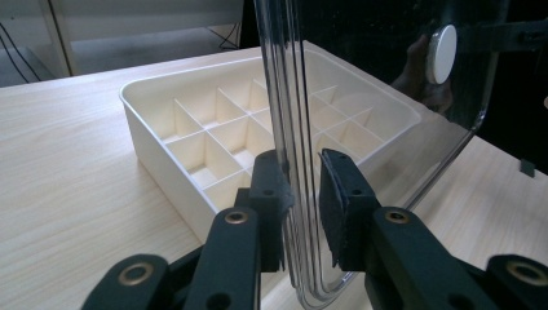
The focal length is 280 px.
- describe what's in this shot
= A dark two-fingered gripper is at the edge of a clear plastic piece, with a cream compartment tray behind it on a light wood-look table.
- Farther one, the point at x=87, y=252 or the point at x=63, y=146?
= point at x=63, y=146
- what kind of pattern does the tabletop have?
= It has a pale, streaky wood-grain pattern.
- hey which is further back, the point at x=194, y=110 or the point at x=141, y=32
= point at x=141, y=32
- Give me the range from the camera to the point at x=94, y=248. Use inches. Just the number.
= 9
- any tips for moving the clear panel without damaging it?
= Grip it gently but firmly by the edge and move it slowly so it doesn't slip, scratch or knock into the tray.
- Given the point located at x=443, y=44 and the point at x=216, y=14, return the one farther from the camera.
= point at x=216, y=14
